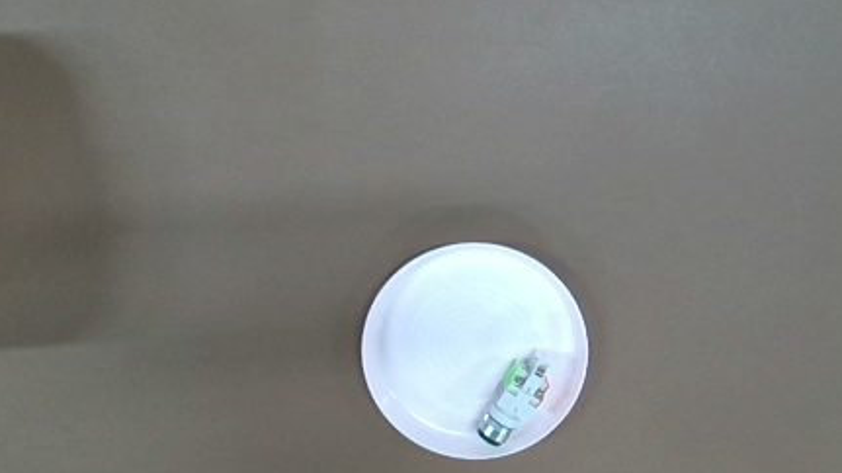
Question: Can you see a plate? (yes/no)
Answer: yes

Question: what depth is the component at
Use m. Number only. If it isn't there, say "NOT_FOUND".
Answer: 0.606

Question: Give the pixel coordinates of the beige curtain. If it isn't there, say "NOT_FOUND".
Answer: NOT_FOUND

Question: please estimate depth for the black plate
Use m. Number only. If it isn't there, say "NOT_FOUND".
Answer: NOT_FOUND

